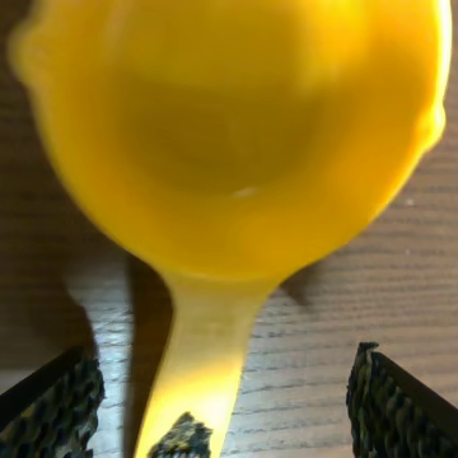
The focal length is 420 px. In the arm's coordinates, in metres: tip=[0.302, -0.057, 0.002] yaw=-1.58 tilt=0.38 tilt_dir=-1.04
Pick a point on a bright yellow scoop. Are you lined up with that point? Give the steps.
Bright yellow scoop: pixel (241, 113)
Where the gripper would land: (224, 375)
Error right in the image: about 0.004 m
Error up in the image: about 0.058 m
Image right, in the arm's axes = (cos(yaw), sin(yaw)) = (cos(-1.58), sin(-1.58)) = (-0.009, -1.000)
Image up, in the arm's axes = (-sin(yaw), cos(yaw)) = (1.000, -0.009)
Move = error right * image right + error up * image up = 0.004 * (-0.009, -1.000) + 0.058 * (1.000, -0.009) = (0.058, -0.005) m
Goal = tip + move = (0.302, -0.057) + (0.058, -0.005) = (0.360, -0.062) m
Length of the move = sqrt(0.058^2 + (-0.005)^2) = 0.058 m
Lined up (within 0.02 m)? 0.058 >= 0.02, so no
